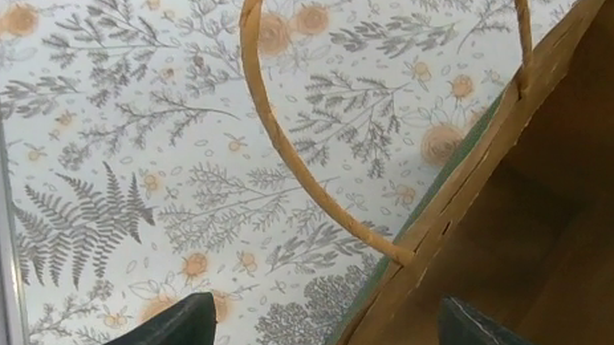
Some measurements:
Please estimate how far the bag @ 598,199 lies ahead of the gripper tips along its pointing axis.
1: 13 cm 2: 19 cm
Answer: 2
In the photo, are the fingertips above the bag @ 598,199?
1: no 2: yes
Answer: 1
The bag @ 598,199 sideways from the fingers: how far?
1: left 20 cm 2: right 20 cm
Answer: 2
